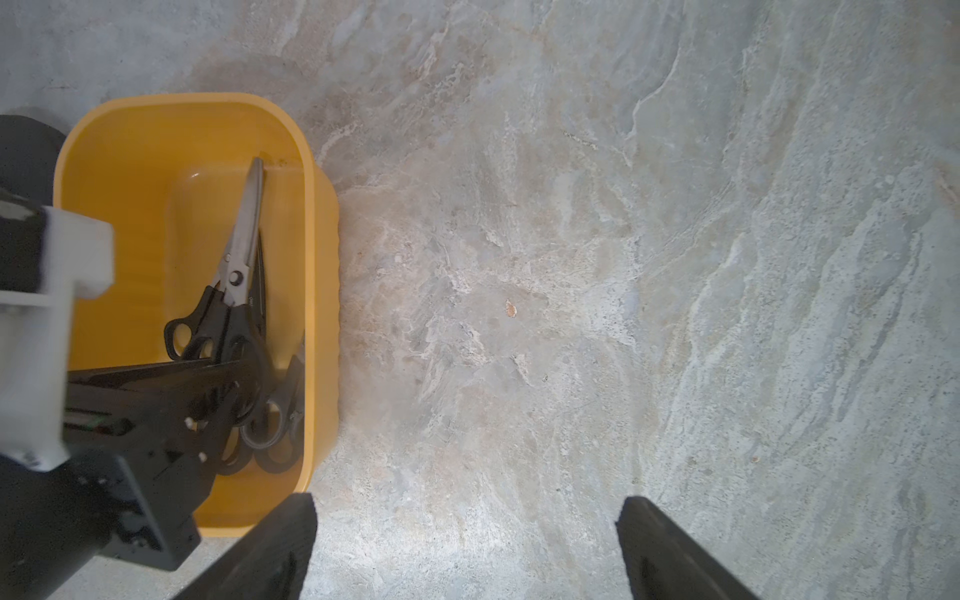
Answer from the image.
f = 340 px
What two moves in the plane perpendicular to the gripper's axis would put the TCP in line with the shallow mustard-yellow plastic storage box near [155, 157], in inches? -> The in-plane displacement from the gripper axis to the shallow mustard-yellow plastic storage box near [155, 157] amounts to 9 in left and 3 in up.
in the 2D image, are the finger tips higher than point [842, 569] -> Yes.
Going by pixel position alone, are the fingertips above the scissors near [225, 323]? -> No.
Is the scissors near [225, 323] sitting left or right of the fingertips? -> In this image, the scissors near [225, 323] sits on the gripper's left.
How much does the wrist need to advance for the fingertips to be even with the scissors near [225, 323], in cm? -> The forward offset of the scissors near [225, 323] from the gripper's fingertips along the gripper's axis is 16 cm.
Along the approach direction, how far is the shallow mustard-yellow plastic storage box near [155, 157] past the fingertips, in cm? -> The shallow mustard-yellow plastic storage box near [155, 157] lies ahead of the gripper tips, along the gripper axis, by 20 cm.
